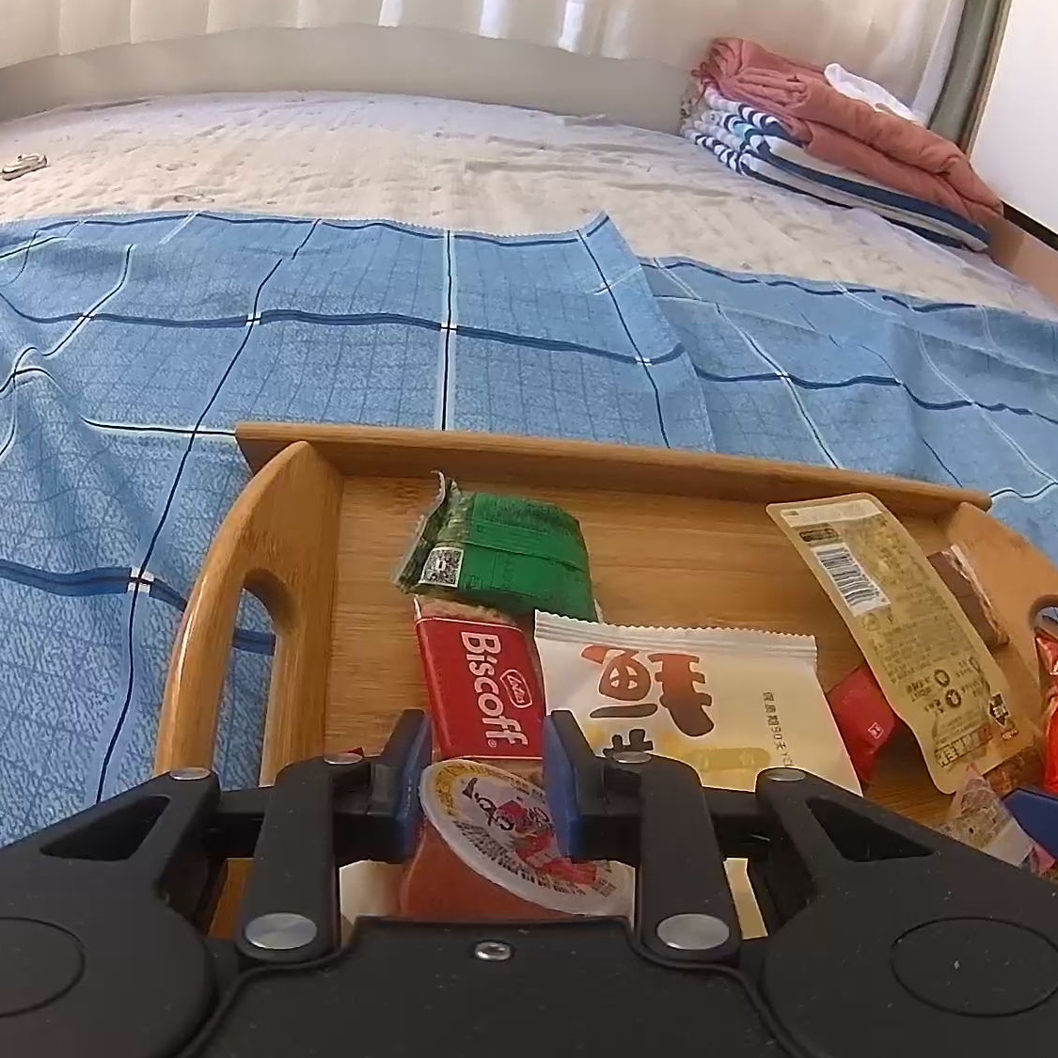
**Question:** Moving the brown peanut packet at <926, 655> which way, right or left, would make it more off-centre in the picture?
**Answer:** right

**Question:** Explaining to a person looking back at the camera: is the brown peanut packet at <926, 655> on their right or left relative to the green packet at <508, 553>?
**Answer:** left

